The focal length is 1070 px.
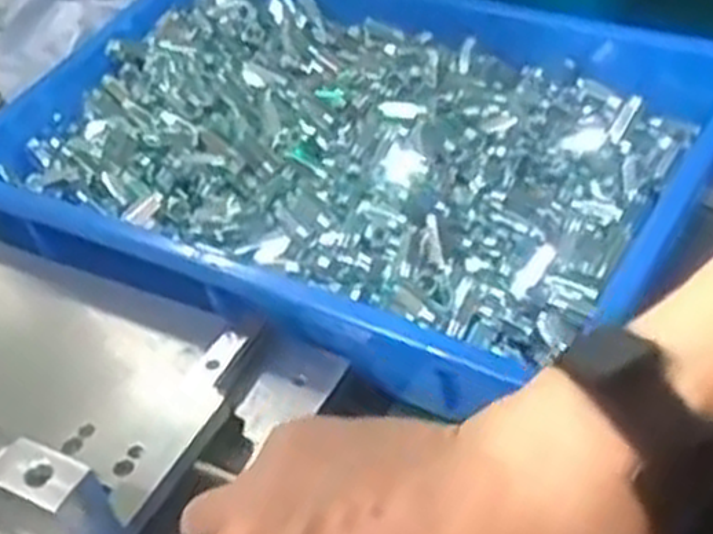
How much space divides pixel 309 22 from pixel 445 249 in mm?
199

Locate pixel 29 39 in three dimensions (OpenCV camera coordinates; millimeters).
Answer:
(-201, -140, 655)

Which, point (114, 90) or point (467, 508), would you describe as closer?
point (467, 508)

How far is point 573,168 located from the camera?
21.50 inches

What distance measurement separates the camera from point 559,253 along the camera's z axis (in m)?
0.51

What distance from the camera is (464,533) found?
300 mm

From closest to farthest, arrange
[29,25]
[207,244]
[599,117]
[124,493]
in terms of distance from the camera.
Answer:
[124,493]
[207,244]
[599,117]
[29,25]

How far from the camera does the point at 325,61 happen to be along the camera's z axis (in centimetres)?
60.8

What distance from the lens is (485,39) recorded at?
1.985 feet

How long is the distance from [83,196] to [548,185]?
0.23m

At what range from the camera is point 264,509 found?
12.36 inches

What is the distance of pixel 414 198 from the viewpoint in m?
0.51

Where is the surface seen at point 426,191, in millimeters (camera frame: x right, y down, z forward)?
(34, -36, 516)

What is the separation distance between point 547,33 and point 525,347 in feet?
0.64

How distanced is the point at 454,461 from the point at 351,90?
1.021 ft

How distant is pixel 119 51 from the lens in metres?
0.62

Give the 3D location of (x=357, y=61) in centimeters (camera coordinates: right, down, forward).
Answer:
(0.0, -11.7, 60.7)

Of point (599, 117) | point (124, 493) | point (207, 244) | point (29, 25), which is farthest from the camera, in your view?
point (29, 25)

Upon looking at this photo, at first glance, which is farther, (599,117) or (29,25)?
(29,25)

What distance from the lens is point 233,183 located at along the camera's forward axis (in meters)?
0.54

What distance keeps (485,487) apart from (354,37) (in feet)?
1.25

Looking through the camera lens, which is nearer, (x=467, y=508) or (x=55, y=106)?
(x=467, y=508)

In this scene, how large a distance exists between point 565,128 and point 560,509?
0.30 metres
